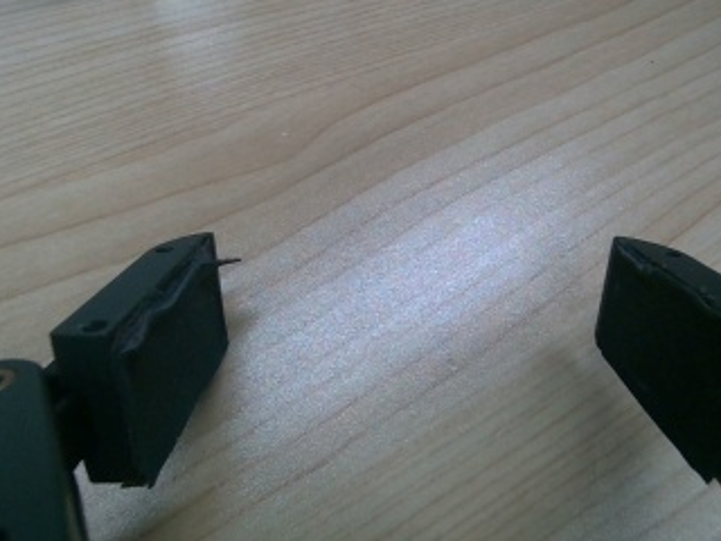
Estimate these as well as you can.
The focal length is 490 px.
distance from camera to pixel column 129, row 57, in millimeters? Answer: approx. 136 millimeters
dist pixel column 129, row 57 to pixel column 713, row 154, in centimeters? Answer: approx. 16.9 centimeters
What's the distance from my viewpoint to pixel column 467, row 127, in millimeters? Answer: approx. 134 millimeters
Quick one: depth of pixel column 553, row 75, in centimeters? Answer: approx. 14.7 centimeters
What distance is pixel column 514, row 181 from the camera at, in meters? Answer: approx. 0.128 meters
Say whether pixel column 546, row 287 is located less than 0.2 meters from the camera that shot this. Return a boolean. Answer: true
